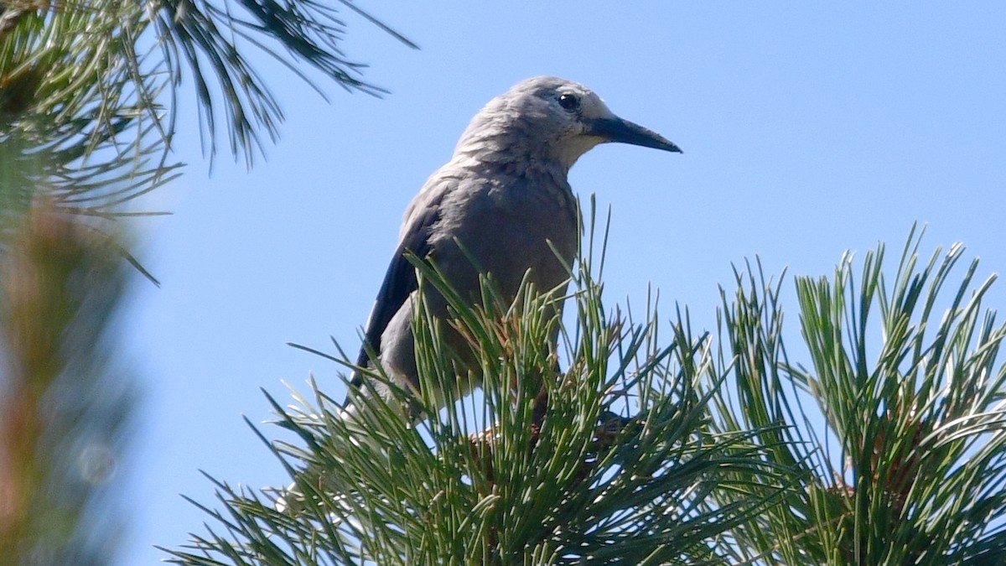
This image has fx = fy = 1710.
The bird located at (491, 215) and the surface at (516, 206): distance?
About 1.2 cm.
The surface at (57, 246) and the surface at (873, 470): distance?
About 22.2 cm.
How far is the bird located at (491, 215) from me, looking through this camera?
About 70.6 cm.
